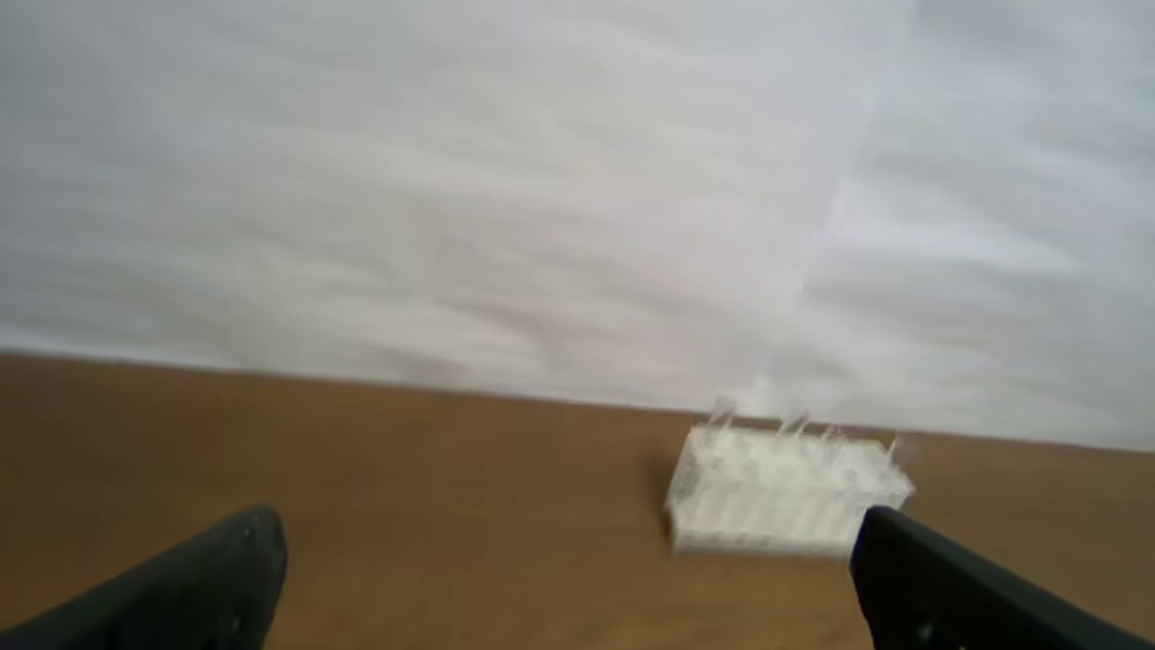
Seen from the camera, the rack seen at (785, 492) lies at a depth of 466 millimeters.
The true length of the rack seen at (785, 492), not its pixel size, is 195 millimeters.
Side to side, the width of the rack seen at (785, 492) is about 109 millimeters.
